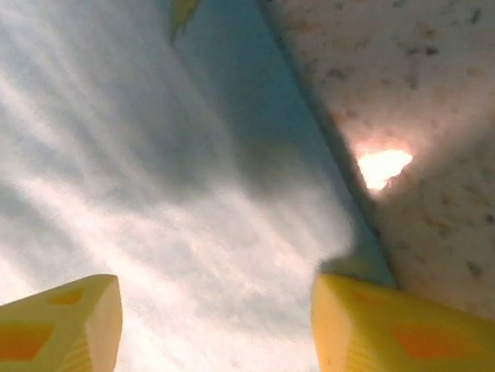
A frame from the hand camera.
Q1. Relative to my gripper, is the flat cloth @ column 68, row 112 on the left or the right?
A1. Left.

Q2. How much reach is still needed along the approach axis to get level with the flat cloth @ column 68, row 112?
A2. 30 mm along the approach axis.

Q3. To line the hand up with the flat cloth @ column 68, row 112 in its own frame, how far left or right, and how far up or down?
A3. It's 35 mm left and 27 mm up in the gripper's frame.

